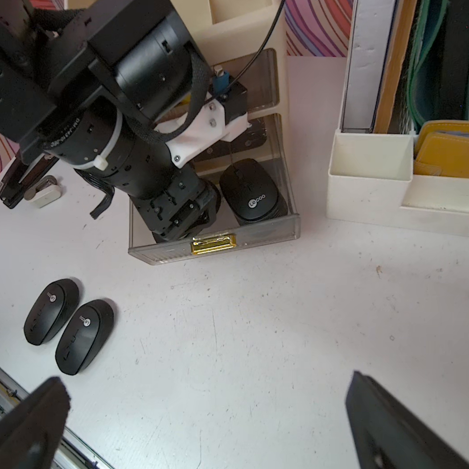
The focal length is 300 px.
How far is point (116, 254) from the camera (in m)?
0.500
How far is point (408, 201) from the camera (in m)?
0.376
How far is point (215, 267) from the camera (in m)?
0.439
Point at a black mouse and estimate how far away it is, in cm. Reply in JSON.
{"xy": [87, 331], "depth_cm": 41.5}
